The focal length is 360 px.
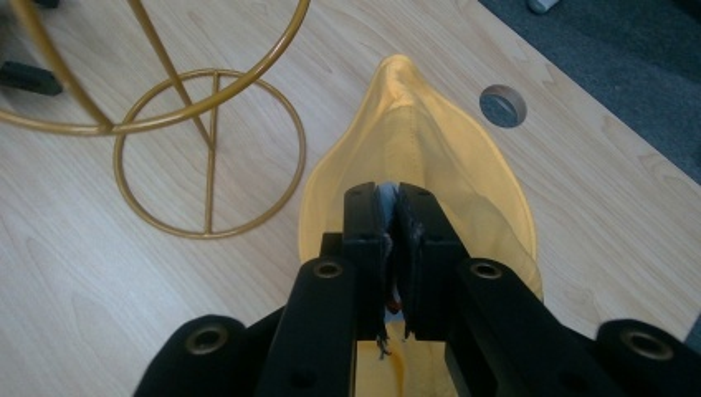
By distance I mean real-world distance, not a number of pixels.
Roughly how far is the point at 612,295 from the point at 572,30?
1.25 meters

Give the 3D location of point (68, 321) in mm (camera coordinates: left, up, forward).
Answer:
(207, -91, 262)

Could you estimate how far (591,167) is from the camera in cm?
35.1

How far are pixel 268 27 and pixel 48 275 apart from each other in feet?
0.94

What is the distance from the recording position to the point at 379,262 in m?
0.08

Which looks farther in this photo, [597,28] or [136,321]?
[597,28]

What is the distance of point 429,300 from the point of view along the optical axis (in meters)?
0.08

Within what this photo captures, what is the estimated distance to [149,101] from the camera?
0.32 meters

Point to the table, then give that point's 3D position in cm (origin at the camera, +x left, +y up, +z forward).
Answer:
(503,105), at (-15.8, 9.5, 36.8)

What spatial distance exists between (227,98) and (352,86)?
23.0cm

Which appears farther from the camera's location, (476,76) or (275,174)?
(476,76)

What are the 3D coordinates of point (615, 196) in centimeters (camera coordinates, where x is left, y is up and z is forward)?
(-25.7, 0.2, 34.5)

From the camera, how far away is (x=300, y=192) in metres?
0.31

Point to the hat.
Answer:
(419, 166)

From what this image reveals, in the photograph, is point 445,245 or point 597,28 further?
point 597,28

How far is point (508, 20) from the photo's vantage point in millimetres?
1211

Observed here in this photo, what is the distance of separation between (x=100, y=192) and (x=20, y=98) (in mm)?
116

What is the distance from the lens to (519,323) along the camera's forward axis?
0.06 meters

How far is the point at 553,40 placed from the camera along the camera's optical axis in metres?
1.21
